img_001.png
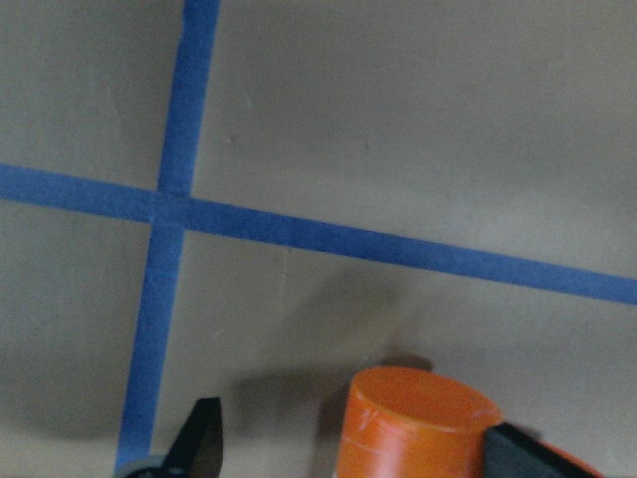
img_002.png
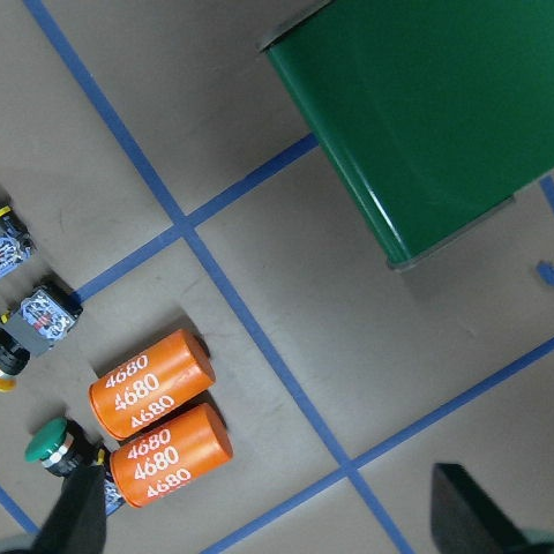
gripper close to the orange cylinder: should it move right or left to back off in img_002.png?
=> right
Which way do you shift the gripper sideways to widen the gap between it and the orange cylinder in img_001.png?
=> left
